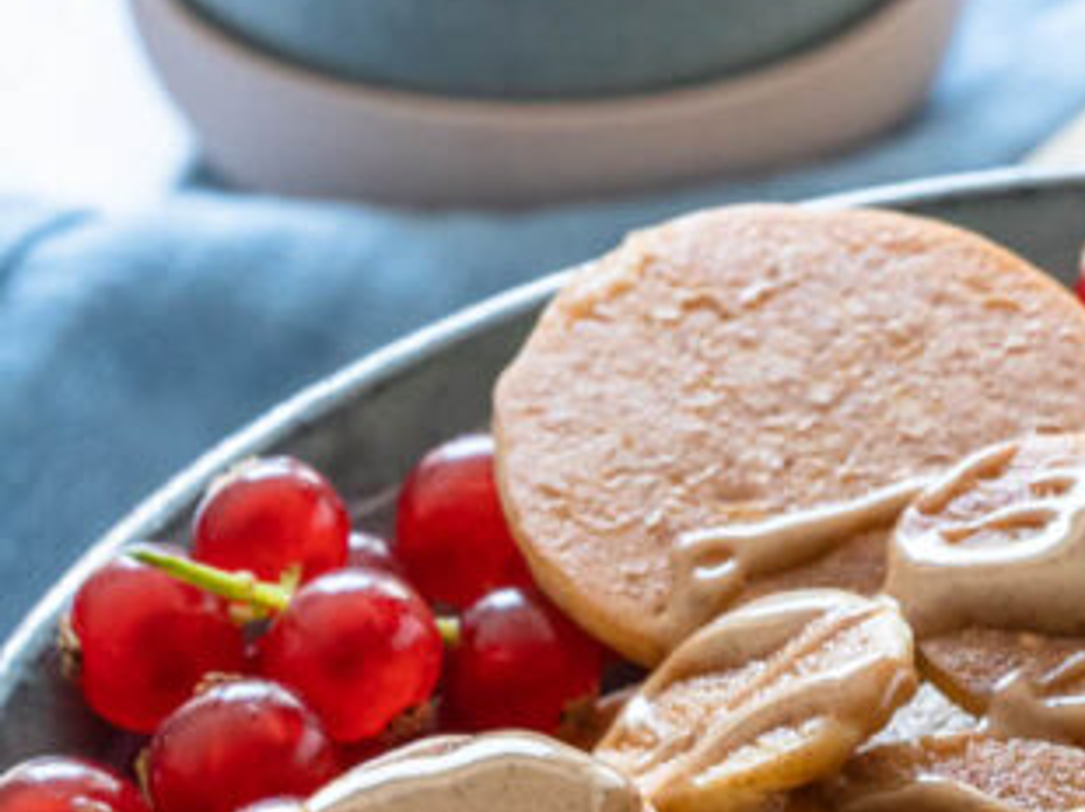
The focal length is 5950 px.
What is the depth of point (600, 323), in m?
0.373
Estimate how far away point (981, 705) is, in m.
0.350
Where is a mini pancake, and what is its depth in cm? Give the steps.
Location: (775, 400)
Edge pixels: (502, 495), (1076, 302)
Size in the image = sqrt((1076 - 502)**2 + (495 - 302)**2) = 606 px
Physical size ~ 3.8 cm
Distance = focal length * physical size / size in the image = 5950 * 3.8 / 606 = 37.3 cm
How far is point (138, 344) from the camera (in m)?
0.464
